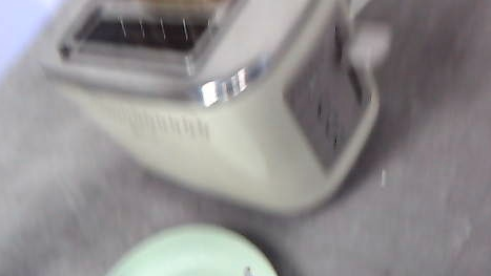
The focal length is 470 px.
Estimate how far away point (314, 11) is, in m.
0.302
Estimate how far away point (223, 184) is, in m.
0.428
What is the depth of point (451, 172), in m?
0.373
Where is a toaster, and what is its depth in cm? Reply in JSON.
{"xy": [238, 97], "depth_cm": 29.1}
